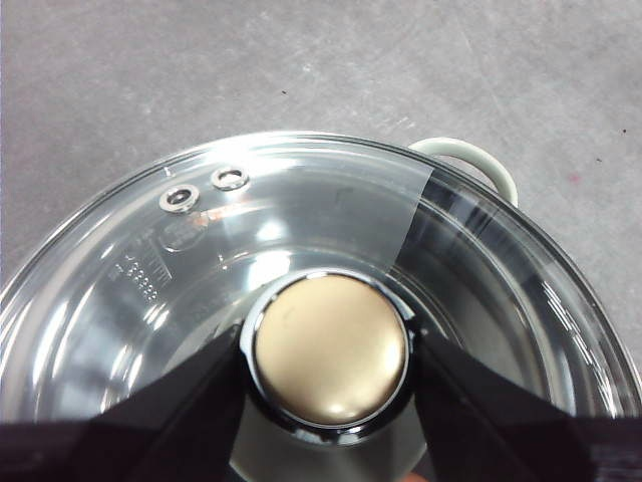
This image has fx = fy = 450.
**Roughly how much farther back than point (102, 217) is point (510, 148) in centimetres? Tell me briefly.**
Taking point (102, 217) as the reference, point (510, 148) is farther away by 22.8 centimeters.

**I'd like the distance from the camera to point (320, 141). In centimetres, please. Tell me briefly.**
Along the camera's viewing axis, point (320, 141) is 22.4 centimeters out.

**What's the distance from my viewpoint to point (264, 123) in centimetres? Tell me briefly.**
In camera coordinates, point (264, 123) has a depth of 42.3 centimeters.

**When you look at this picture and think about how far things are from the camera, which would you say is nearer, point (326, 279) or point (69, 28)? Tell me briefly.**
Looking at point (326, 279) and point (69, 28), what sits nearer the lens is point (326, 279).

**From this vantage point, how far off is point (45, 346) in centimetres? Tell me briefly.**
Along the camera's viewing axis, point (45, 346) is 18.5 centimeters out.

